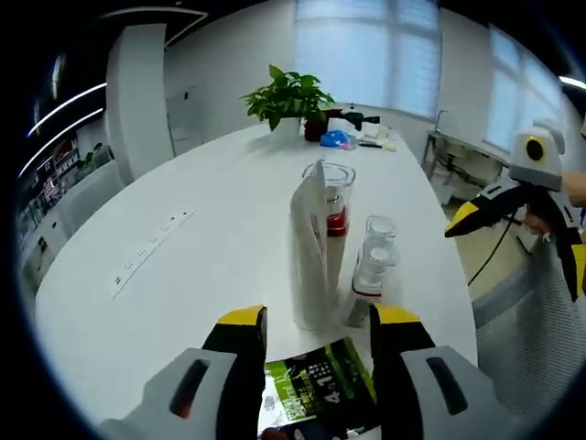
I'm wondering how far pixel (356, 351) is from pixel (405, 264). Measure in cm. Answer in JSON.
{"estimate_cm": 16.4}
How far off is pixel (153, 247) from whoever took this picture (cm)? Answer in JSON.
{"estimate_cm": 29.0}
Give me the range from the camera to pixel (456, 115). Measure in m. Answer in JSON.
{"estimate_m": 1.411}
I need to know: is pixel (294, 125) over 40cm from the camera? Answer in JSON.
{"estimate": true}
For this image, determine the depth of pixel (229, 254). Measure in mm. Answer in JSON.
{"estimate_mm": 294}
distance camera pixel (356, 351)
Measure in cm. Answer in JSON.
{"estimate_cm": 17.9}
